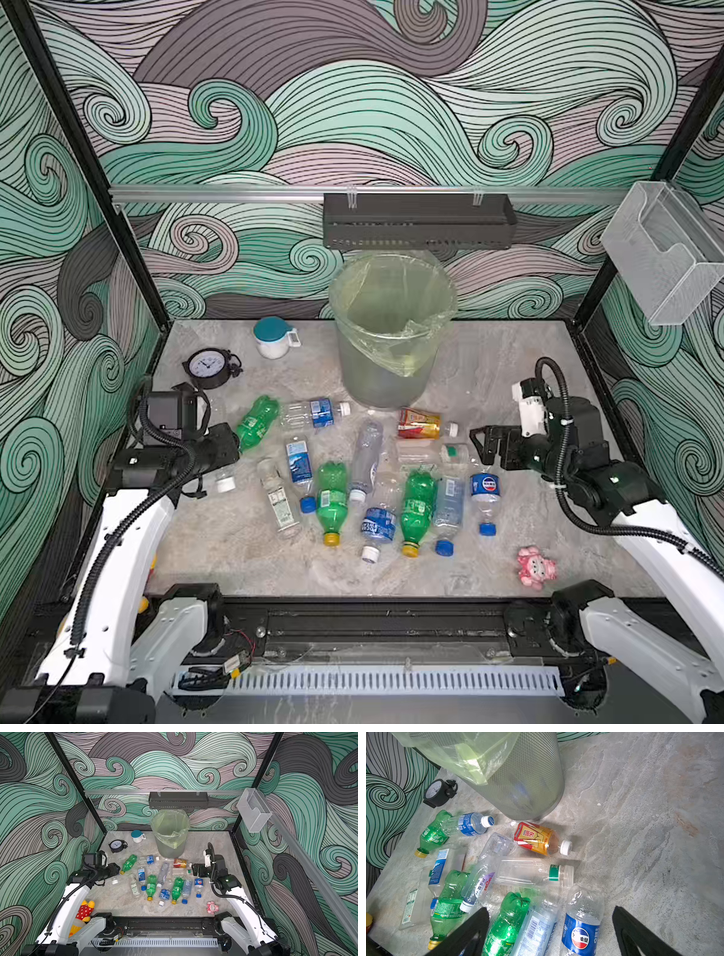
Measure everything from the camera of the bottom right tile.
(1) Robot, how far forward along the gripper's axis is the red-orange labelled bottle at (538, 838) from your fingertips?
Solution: About 0.184 m.
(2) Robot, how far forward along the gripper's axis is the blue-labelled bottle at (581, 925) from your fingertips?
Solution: About 0.056 m.
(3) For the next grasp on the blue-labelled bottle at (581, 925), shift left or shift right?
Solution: Right.
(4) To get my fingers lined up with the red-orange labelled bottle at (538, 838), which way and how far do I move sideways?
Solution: Left: 0.020 m.
